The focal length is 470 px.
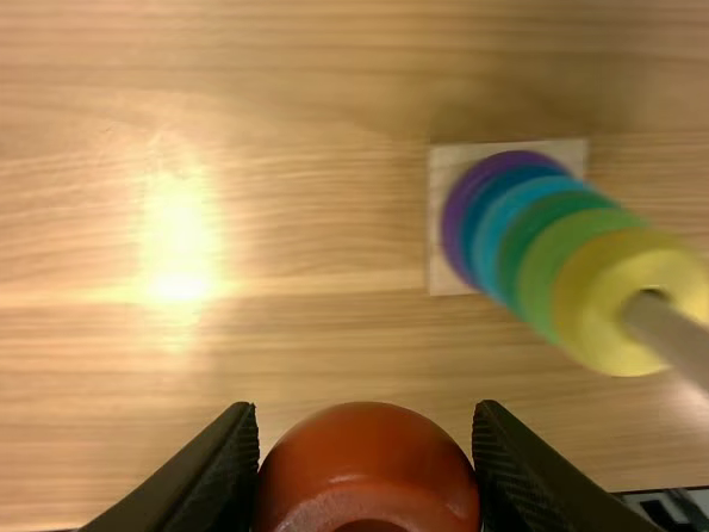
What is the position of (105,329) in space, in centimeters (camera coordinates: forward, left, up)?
(28.3, 15.2, -3.9)

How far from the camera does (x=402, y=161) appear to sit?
260mm

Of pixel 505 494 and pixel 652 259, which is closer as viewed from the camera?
pixel 505 494

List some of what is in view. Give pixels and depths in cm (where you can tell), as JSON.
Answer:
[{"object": "orange ring", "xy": [367, 466]}, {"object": "peg", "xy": [690, 342], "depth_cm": 12.0}]

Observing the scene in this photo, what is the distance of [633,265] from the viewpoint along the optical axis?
0.14 meters

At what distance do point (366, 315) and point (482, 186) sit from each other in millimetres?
112

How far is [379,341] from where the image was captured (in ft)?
0.98

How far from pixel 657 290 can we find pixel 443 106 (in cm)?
15.3

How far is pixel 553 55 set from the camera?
246 mm

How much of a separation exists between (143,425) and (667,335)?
0.30m

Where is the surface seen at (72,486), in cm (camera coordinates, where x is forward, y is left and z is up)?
(32.1, 19.5, -15.2)

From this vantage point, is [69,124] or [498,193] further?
[69,124]

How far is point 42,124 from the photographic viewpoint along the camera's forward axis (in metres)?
0.24

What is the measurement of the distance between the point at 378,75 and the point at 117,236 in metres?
0.17

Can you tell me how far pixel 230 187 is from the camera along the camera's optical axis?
0.851 feet

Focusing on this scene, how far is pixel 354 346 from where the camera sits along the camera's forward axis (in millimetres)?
298

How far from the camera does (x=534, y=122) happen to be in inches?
10.13
